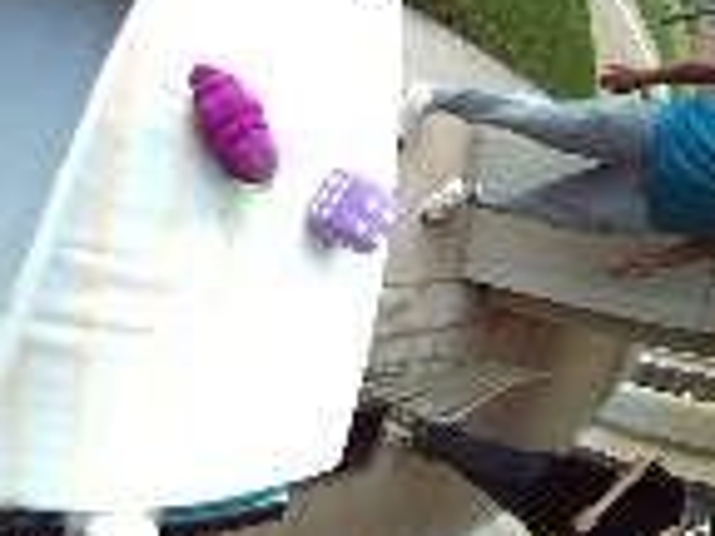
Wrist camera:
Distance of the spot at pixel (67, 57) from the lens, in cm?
20.7 centimetres
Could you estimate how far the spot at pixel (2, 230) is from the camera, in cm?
21.7 centimetres
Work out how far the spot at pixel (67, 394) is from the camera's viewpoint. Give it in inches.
11.9 inches
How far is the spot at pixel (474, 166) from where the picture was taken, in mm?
1944 millimetres
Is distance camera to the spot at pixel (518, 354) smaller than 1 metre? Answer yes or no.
No
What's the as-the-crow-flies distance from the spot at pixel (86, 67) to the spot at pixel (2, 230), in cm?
16.0 centimetres
